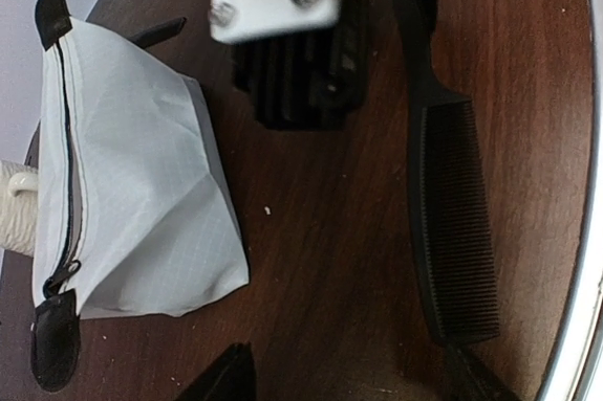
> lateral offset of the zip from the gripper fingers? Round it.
Close to 12 cm left.
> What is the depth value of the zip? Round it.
That's 11 cm.
